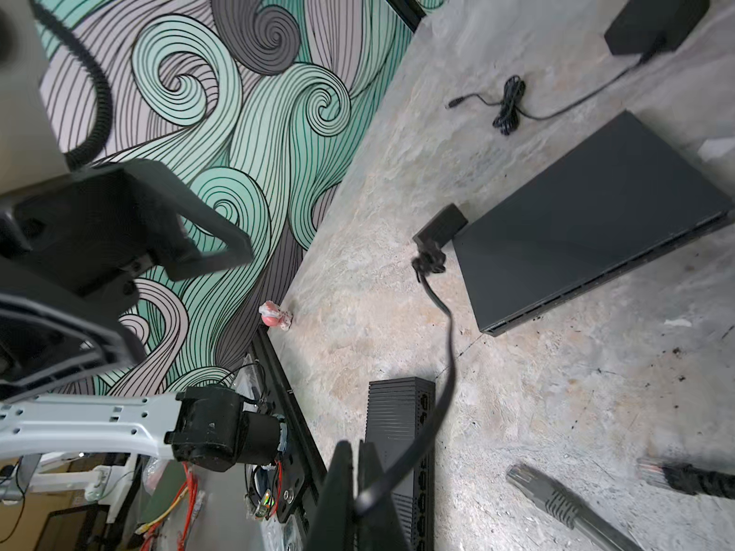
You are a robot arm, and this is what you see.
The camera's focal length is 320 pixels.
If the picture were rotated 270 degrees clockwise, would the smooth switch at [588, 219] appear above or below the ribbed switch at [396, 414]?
above
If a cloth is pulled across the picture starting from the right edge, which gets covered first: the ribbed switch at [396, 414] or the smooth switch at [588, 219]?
the smooth switch
